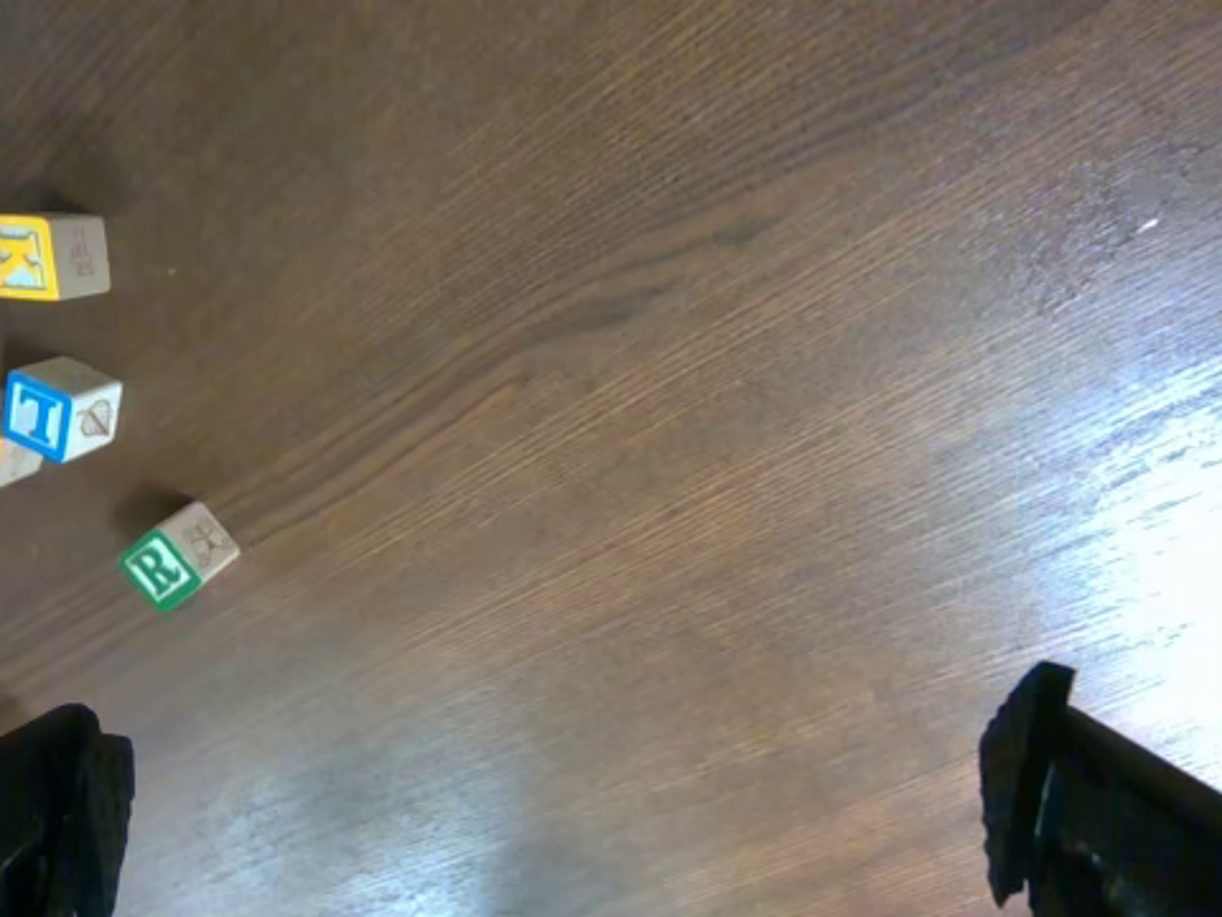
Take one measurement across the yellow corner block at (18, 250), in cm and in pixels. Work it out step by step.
Actual size ≈ 3.0 cm
Edge pixels: (14, 217), (25, 298)
Apparent size = sqrt((25 - 14)^2 + (298 - 217)^2) = 82 px
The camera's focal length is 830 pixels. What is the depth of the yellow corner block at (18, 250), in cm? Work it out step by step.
Depth = focal length * actual size / apparent size = 830 * 3.0 / 82 = 30.4 cm
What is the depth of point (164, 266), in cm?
33.0
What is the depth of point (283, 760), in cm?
39.9
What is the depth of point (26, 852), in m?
0.077
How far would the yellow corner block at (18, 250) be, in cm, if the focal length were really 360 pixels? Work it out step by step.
Depth = focal length * actual size / apparent size = 360 * 3.0 / 82 = 13.2 cm
